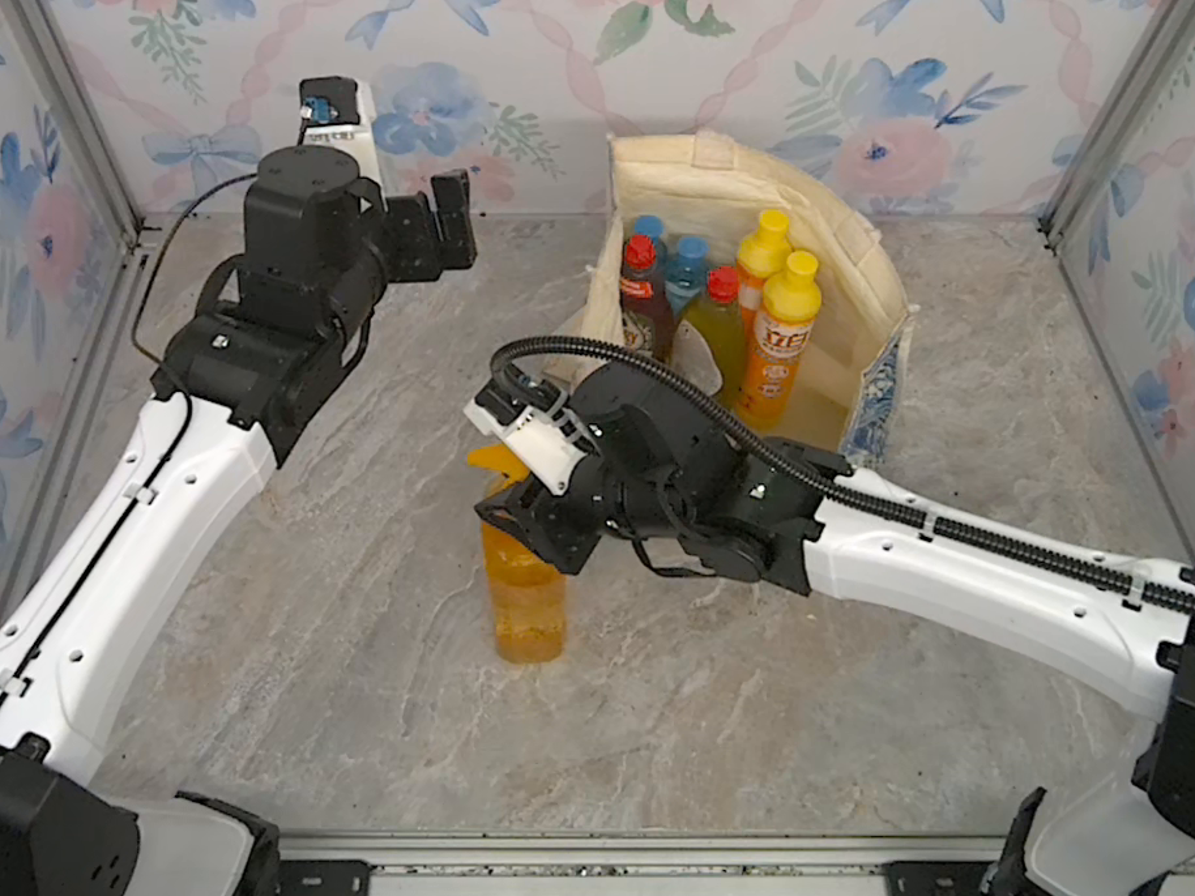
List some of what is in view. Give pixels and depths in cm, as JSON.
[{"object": "blue bottle at back", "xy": [683, 272], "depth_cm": 100.7}]
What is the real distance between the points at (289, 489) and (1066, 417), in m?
0.83
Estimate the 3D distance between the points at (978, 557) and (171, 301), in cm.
94.2
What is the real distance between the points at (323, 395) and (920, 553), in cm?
33.6
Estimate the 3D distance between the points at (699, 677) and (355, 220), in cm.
55.6
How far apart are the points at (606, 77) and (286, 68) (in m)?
0.36
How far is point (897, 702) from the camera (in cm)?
86.8
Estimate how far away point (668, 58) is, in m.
1.09
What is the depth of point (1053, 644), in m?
0.48
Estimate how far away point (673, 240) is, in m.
1.02
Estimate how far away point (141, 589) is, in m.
0.45
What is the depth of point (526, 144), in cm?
119.2
